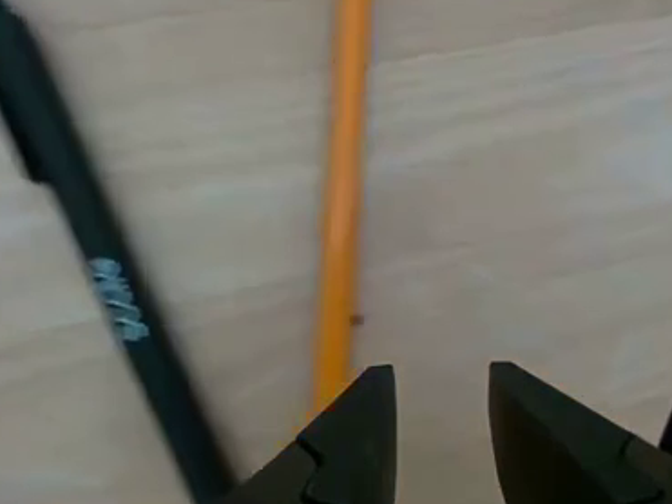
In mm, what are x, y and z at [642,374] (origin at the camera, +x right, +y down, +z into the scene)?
(77, 30, 139)

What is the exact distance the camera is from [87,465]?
0.132 metres

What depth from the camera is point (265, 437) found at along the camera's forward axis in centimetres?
13.4

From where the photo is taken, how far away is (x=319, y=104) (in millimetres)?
142

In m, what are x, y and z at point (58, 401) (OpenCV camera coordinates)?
(-0.061, 0.033, 0.133)

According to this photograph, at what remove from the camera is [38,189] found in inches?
5.41

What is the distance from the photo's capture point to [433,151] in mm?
142

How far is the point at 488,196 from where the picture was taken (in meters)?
0.141

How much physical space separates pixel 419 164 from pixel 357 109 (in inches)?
0.76

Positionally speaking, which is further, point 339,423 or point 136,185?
point 136,185

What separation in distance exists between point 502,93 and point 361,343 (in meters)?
0.070

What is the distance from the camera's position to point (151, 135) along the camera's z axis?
0.457ft

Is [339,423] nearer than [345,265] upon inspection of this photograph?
Yes

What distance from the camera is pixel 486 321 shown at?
0.139 m

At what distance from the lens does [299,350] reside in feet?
0.447

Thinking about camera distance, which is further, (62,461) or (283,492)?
(62,461)

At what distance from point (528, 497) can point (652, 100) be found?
112 millimetres

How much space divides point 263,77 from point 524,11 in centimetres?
6.7

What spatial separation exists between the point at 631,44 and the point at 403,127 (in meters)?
0.064

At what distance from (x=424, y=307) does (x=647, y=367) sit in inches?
2.31

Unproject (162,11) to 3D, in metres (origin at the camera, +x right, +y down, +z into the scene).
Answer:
(-0.040, -0.056, 0.142)
